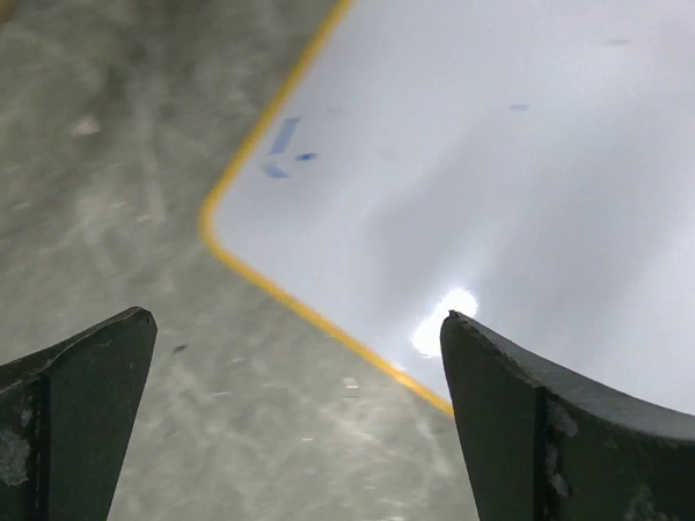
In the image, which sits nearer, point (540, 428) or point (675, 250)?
point (540, 428)

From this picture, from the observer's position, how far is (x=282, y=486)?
1.085ft

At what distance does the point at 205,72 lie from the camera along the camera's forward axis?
11.00 inches

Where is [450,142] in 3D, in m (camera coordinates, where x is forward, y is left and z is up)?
(0.291, -0.058, 0.068)

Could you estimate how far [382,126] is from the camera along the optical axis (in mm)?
288

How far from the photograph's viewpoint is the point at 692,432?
0.211 ft

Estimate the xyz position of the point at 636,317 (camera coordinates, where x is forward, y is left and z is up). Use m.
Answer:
(0.317, -0.177, -0.035)

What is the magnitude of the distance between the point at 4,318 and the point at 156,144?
0.490ft

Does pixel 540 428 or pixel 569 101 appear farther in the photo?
pixel 569 101

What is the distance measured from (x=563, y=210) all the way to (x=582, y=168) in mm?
26

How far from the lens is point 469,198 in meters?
0.30

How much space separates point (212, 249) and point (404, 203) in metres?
0.12

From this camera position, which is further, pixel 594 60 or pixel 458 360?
pixel 594 60

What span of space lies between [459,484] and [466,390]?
24.3 centimetres

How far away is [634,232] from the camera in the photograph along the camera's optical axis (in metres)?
0.31

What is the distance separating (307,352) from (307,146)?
126 millimetres

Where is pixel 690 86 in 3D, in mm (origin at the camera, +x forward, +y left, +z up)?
(292, -193, 98)

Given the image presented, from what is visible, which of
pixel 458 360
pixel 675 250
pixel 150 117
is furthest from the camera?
pixel 675 250

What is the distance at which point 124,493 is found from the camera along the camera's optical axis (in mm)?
326

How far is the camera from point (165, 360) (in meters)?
0.31

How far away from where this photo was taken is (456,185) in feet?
0.97

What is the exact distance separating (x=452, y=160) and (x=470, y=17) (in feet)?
0.26

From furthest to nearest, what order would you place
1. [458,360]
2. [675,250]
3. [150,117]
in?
1. [675,250]
2. [150,117]
3. [458,360]
